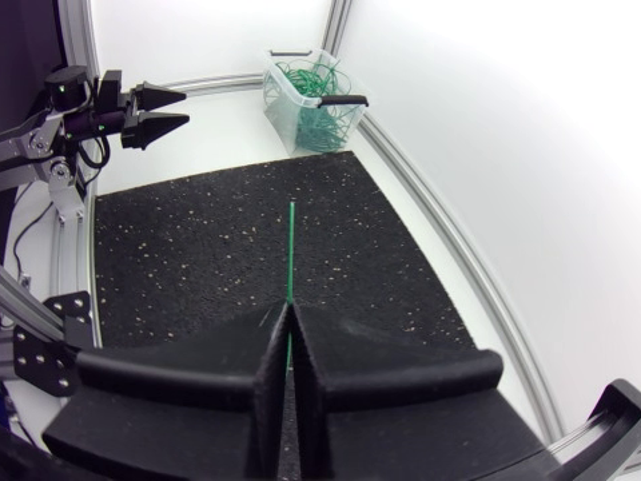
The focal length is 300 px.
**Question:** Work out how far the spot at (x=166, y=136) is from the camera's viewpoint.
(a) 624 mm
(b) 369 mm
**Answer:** a

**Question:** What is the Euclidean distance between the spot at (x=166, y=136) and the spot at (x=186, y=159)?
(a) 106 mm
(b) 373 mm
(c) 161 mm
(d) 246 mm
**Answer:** a

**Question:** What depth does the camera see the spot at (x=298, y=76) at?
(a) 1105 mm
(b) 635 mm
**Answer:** b

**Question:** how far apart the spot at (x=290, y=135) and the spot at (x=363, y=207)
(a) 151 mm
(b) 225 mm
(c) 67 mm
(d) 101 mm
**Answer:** b

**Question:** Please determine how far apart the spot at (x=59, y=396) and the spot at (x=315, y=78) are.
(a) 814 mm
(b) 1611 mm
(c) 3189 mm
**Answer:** a

